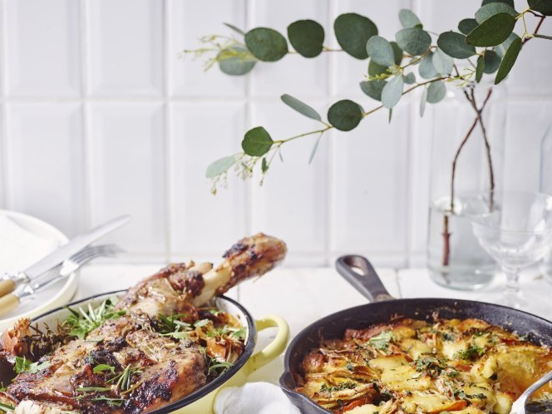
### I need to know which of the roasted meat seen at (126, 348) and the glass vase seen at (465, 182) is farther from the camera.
the glass vase

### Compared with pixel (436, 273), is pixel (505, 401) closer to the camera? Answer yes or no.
yes

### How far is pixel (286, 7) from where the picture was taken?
1.64 metres

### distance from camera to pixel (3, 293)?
1.54 metres

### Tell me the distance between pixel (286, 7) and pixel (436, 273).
0.39 metres

